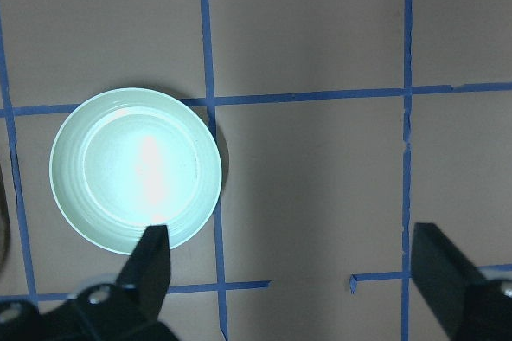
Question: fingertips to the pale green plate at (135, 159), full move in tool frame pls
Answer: The gripper should go 17 cm left, 5 cm down and 32 cm forward.

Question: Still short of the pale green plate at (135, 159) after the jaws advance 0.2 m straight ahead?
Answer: yep

